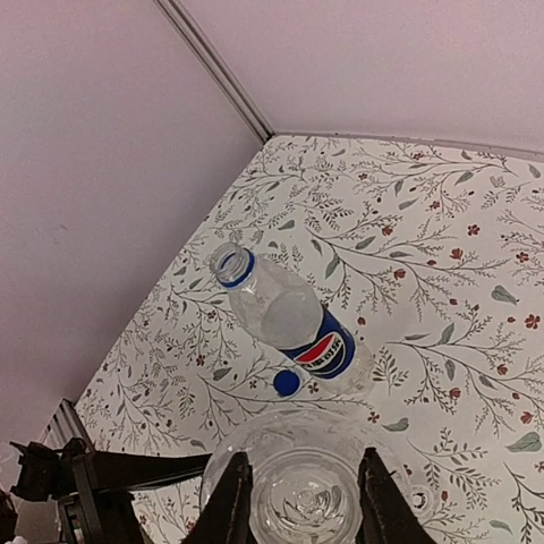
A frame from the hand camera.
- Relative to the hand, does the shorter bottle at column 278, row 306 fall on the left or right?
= left
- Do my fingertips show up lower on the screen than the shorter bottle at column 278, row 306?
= yes
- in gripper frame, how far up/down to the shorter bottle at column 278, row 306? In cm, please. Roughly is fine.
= 5 down
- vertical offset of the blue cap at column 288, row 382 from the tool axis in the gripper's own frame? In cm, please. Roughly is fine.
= 22 down
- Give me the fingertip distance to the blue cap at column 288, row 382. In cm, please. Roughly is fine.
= 36
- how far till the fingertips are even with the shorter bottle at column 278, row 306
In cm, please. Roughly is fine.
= 18
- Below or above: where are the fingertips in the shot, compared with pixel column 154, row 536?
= above
